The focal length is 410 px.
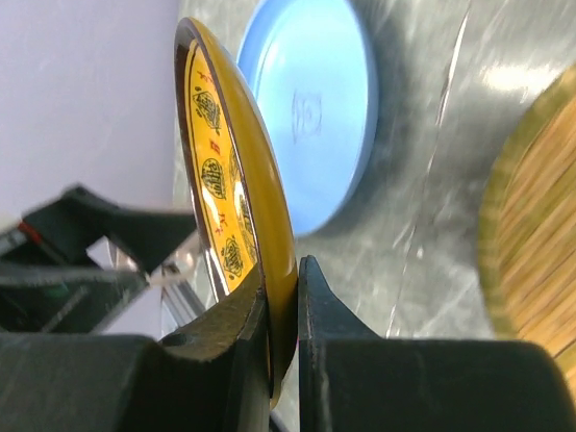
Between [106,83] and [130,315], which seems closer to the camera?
[106,83]

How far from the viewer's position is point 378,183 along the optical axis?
0.282 meters

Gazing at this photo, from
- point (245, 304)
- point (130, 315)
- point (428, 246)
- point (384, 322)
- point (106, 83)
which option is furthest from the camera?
point (130, 315)

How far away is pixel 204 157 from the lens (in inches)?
8.63

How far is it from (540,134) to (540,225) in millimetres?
37

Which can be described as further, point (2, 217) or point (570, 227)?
point (2, 217)

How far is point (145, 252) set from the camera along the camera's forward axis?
34.5 cm

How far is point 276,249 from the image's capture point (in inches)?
4.12

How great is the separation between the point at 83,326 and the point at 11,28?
49.0 cm

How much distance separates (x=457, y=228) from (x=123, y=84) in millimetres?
569

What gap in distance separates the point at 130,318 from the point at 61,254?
0.513m

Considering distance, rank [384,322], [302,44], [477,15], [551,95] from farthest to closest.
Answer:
[302,44] > [384,322] > [477,15] > [551,95]

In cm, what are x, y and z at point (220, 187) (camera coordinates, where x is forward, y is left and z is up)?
(22.0, 3.6, 1.5)

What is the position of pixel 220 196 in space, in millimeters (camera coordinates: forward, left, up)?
(223, 36, 11)

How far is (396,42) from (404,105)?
4.1 cm

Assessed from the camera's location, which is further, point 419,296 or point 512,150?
point 419,296

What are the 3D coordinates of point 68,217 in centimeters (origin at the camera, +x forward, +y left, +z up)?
(33.6, 17.8, -0.1)

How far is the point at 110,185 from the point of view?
670 millimetres

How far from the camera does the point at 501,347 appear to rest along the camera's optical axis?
3.3cm

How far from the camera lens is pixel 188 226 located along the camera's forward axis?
0.332 metres

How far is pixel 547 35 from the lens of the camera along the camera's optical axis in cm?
18.1

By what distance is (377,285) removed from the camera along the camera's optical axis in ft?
0.958

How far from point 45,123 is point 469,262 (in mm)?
606
